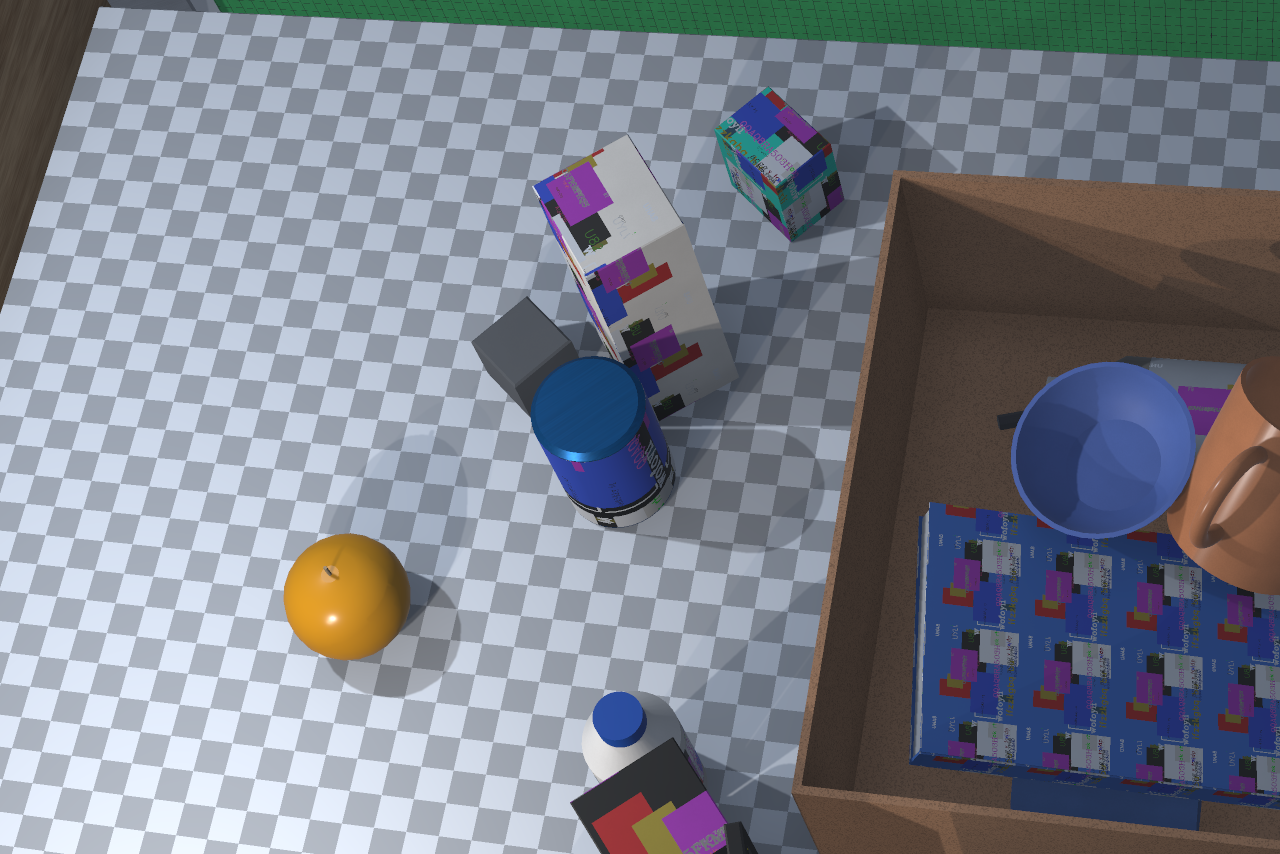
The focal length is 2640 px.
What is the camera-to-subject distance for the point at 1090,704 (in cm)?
150.0

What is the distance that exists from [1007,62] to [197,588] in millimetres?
663

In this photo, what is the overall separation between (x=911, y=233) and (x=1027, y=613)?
281 millimetres

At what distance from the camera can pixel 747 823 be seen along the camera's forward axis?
1630mm

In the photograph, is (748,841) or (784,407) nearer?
(748,841)

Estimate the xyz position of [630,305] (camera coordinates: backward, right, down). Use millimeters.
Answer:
(-1634, -6, -75)

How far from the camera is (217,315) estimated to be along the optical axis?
1873 mm

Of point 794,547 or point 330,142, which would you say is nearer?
point 794,547

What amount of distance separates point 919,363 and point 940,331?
1.06 inches

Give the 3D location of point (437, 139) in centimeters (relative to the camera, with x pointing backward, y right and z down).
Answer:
(-190.3, -14.6, -20.7)

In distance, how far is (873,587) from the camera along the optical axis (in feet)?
5.366

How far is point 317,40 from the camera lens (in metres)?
1.964

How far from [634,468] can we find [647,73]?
356mm

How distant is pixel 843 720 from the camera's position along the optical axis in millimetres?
1569

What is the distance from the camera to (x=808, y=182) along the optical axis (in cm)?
176.5

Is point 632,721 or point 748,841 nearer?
point 748,841

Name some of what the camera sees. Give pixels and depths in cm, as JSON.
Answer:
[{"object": "cube", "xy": [523, 351], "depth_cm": 175.3}, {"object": "box", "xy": [780, 163], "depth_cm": 174.9}]

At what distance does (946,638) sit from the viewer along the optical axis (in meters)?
1.501
